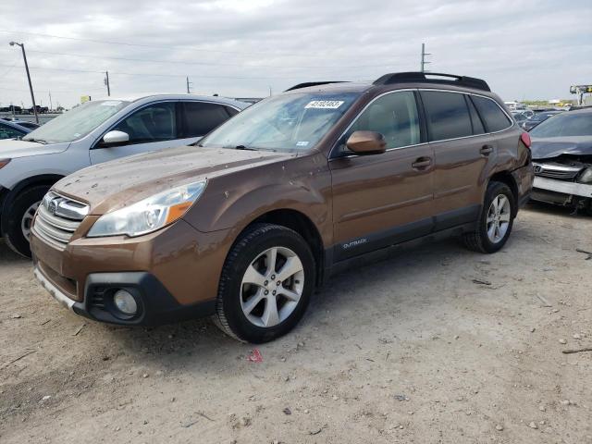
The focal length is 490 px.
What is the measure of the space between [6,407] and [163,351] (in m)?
0.88

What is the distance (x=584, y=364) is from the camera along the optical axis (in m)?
2.90

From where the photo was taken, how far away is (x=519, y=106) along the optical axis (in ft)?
132

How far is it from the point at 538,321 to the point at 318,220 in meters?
1.74

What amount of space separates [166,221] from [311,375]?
1200 mm

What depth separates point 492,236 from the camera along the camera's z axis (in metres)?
5.01

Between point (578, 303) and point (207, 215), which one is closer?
point (207, 215)

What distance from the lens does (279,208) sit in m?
3.14

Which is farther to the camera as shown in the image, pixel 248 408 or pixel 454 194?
pixel 454 194

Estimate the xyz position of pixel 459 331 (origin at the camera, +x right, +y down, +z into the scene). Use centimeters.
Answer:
(111, 75, 333)

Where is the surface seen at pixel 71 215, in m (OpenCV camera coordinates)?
(-1.37, -0.04, 3.00)

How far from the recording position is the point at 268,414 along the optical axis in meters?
2.48

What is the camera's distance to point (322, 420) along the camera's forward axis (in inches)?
95.5

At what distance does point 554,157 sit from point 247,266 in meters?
5.69

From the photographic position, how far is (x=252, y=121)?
4.21m

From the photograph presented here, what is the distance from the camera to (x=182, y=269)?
272cm

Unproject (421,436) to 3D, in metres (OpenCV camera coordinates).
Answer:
(0.59, 1.01, 2.30)

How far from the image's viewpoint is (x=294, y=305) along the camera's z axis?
3270 millimetres

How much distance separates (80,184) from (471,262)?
3.56 metres

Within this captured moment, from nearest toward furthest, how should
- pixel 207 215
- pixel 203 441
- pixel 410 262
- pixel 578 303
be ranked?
pixel 203 441 → pixel 207 215 → pixel 578 303 → pixel 410 262

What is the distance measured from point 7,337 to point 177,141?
3086mm

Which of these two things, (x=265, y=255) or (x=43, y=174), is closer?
(x=265, y=255)

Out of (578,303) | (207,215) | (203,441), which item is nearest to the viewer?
(203,441)
